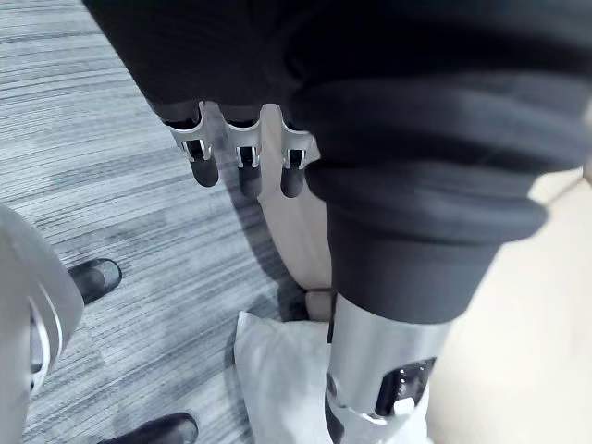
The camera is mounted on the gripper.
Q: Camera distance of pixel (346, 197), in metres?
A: 0.063
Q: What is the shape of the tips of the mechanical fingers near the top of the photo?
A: The tips of the fingers are rounded.
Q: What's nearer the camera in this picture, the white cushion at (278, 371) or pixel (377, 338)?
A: pixel (377, 338)
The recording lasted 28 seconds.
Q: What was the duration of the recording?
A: The recording lasted 28 seconds.
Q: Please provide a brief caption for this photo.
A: Robotic hand above a cushion
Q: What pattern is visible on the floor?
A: The floor has a pattern of fine streaks in shades of grey.
